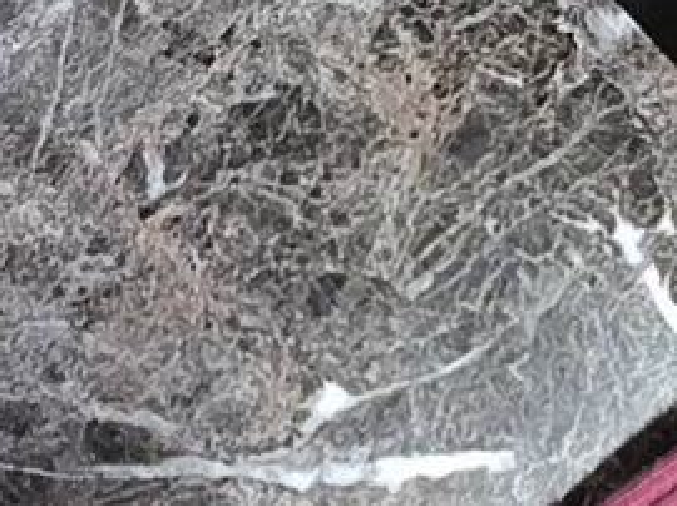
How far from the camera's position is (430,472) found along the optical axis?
0.561 feet

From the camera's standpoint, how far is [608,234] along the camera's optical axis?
0.19 meters

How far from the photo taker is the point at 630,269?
0.19 meters

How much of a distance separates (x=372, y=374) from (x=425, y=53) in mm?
70

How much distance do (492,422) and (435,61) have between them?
7.9 centimetres

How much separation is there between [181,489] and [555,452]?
0.259 feet

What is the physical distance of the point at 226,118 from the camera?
171mm

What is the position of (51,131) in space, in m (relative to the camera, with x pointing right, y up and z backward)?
(-0.056, 0.023, -0.161)

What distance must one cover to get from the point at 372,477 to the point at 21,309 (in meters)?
0.07

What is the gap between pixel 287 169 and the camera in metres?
0.17

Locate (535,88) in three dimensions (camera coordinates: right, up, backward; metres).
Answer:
(0.044, 0.037, -0.190)

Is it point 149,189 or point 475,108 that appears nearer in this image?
point 149,189

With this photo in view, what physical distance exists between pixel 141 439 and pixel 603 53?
0.14 meters

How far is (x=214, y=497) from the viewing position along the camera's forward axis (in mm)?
160

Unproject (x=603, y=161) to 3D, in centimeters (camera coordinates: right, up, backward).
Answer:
(6.1, 2.1, -19.2)

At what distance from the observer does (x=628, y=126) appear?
195 millimetres

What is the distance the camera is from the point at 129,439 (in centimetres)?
15.7

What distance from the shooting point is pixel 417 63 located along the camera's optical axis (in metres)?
0.18

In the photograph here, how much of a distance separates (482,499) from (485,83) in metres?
0.09

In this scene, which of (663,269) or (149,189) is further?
(663,269)
